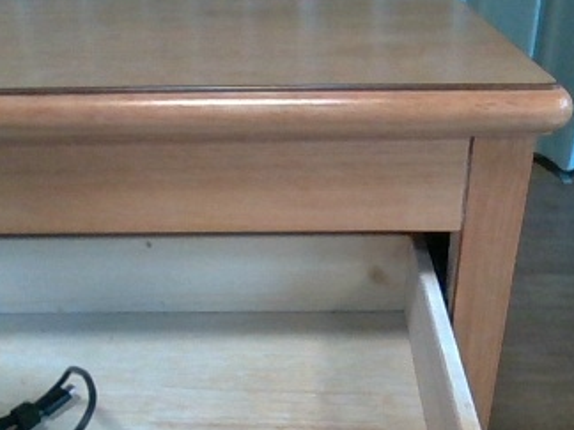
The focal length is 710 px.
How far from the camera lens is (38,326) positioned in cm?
54.2

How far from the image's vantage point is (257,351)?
506 millimetres

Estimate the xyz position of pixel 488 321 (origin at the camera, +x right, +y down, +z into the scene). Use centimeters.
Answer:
(13.5, 7.1, 46.5)

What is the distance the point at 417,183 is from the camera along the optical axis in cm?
42.3

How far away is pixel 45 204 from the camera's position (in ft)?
1.434

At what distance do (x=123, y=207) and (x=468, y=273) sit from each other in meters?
0.220

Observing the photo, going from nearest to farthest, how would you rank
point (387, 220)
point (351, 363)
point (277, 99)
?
point (277, 99) → point (387, 220) → point (351, 363)

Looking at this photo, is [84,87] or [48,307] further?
[48,307]

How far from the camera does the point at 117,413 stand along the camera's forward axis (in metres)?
0.452

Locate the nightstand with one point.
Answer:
(183, 41)

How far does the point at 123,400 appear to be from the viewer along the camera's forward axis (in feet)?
1.520

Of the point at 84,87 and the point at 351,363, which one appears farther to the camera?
the point at 351,363

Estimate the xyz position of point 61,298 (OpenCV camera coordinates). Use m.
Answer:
(-0.177, 0.066, 0.552)

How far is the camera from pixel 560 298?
116.4 centimetres

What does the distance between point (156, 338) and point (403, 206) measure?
21.5cm

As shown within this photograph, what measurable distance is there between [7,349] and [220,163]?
9.15 inches

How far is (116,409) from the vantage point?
0.456m
